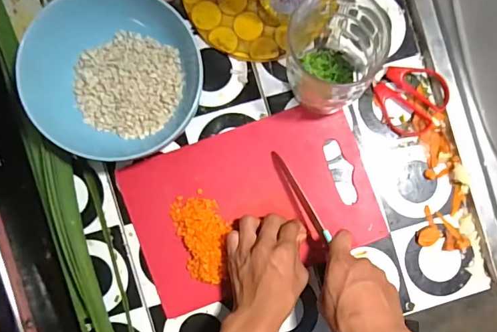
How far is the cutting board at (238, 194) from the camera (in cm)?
47.8
